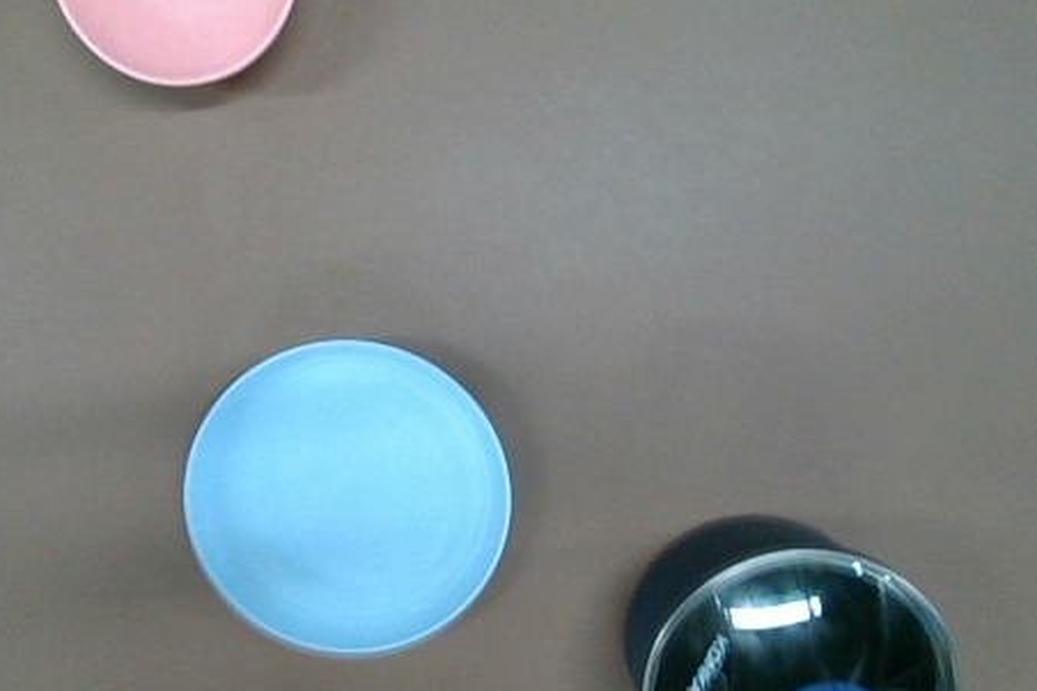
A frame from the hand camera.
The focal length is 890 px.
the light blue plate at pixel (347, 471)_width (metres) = 0.198
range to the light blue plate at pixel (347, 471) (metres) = 0.559
